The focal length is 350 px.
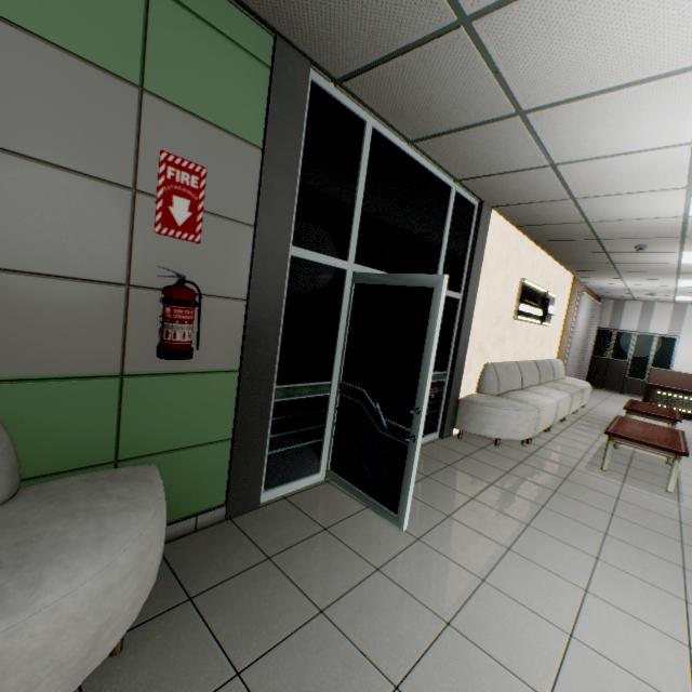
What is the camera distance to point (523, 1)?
1744 mm

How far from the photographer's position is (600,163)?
3.21 metres

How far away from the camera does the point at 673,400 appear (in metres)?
9.01

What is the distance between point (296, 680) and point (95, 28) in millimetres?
3092

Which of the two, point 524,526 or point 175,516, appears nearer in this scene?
point 175,516

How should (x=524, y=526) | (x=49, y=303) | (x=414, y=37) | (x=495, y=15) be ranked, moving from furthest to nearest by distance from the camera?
(x=524, y=526) > (x=414, y=37) > (x=495, y=15) > (x=49, y=303)

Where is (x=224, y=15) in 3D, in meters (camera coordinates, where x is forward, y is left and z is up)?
(1.99, 0.70, 1.90)

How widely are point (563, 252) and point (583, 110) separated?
4.90 metres

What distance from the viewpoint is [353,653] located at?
168 cm

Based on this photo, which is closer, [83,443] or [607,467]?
[83,443]

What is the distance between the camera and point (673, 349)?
437 inches

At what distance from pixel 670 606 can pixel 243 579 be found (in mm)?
2780

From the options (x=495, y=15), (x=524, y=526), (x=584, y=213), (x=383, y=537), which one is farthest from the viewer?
(x=584, y=213)

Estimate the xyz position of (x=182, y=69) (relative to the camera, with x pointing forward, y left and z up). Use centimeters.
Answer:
(188, 89, 150)

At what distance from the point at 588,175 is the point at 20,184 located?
445 cm

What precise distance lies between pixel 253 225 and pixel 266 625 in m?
2.32

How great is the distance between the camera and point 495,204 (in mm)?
4648

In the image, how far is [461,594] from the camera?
214 cm

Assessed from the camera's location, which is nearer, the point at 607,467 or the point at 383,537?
the point at 383,537

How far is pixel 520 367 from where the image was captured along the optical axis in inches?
254

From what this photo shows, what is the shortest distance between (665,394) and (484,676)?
10.8m

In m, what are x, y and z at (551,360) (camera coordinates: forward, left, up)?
(8.38, -4.99, -0.35)

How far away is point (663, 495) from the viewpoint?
4.03 m
